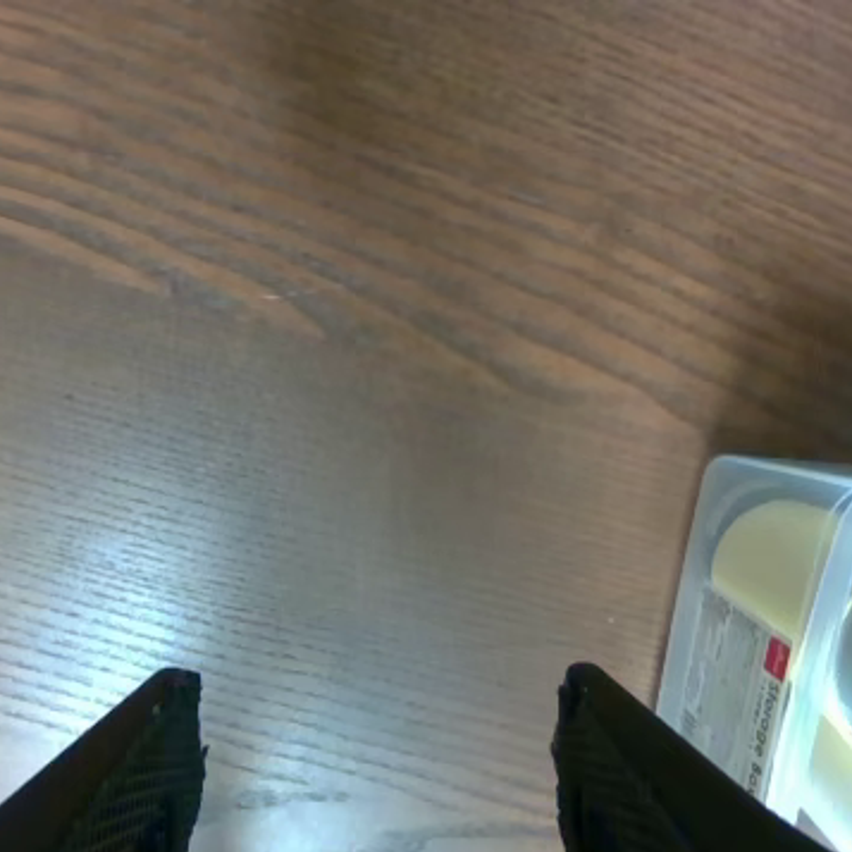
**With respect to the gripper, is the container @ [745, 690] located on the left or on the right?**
To center on the container @ [745, 690], the arm must translate right.

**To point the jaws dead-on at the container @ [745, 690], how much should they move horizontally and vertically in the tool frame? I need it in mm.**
To center the container @ [745, 690] on the tool axis, the gripper moves 131 mm to the right and 123 mm down.

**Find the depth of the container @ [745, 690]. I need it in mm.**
Measured from the camera, the container @ [745, 690] is 262 mm away.

